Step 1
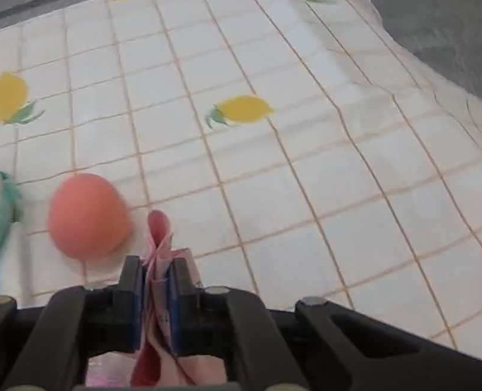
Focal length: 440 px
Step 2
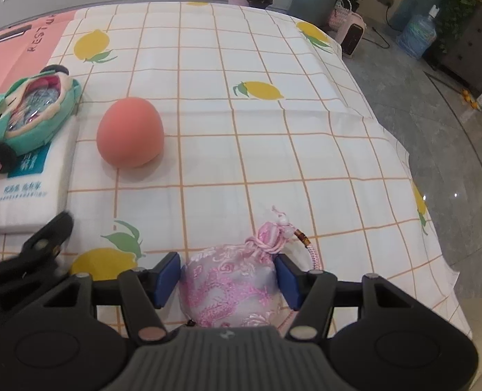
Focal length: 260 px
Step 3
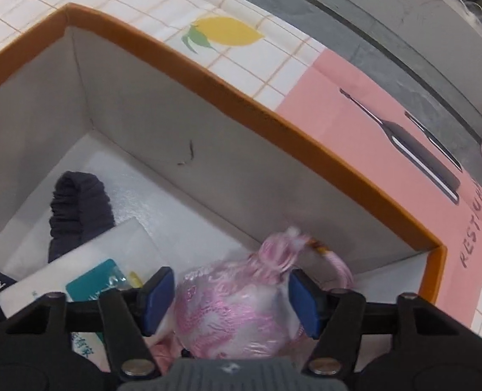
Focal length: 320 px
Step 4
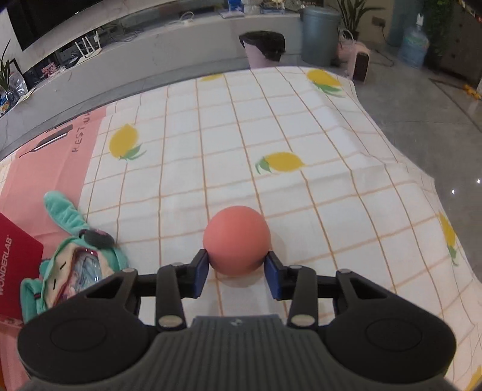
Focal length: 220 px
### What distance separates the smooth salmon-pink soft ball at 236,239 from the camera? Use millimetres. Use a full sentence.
In camera coordinates, the smooth salmon-pink soft ball at 236,239 has a depth of 115 mm.

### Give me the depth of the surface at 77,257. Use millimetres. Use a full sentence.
The z-distance from the camera to the surface at 77,257 is 164 mm.

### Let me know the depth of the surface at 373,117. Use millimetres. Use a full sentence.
In this image, the depth of the surface at 373,117 is roughly 854 mm.

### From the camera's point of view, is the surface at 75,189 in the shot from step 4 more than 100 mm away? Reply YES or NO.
YES.

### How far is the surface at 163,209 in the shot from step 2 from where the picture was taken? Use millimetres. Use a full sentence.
The depth of the surface at 163,209 in the shot from step 2 is 168 mm.

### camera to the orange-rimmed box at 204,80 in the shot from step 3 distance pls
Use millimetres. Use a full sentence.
The orange-rimmed box at 204,80 in the shot from step 3 is at a depth of 123 mm.

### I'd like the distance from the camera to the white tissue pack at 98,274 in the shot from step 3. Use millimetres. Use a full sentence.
Relative to the camera, the white tissue pack at 98,274 in the shot from step 3 sits at a depth of 148 mm.

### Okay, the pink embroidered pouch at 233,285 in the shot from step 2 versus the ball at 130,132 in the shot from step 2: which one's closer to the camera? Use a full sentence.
From the camera's viewpoint, the closer of the pink embroidered pouch at 233,285 in the shot from step 2 and the ball at 130,132 in the shot from step 2 is the pink embroidered pouch.

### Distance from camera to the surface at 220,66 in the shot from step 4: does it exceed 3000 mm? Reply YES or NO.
NO.

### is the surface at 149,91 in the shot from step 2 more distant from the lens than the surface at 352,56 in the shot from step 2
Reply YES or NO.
NO.

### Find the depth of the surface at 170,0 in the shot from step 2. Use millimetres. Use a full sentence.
The depth at the surface at 170,0 in the shot from step 2 is 1060 mm.

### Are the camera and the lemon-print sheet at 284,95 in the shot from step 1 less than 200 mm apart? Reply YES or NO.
NO.

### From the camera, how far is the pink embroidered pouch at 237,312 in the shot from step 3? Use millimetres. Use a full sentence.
The pink embroidered pouch at 237,312 in the shot from step 3 has a depth from the camera of 111 mm.

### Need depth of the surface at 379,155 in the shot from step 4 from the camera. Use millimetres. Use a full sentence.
By my estimate, the surface at 379,155 in the shot from step 4 is 219 mm from the camera.

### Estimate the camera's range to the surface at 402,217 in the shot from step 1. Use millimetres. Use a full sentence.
Looking through the camera, the surface at 402,217 in the shot from step 1 is about 264 mm away.

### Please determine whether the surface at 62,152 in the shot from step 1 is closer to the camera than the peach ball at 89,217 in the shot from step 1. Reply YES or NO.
NO.

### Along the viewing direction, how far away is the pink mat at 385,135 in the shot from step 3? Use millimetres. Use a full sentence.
The camera is separated from the pink mat at 385,135 in the shot from step 3 by 282 mm.

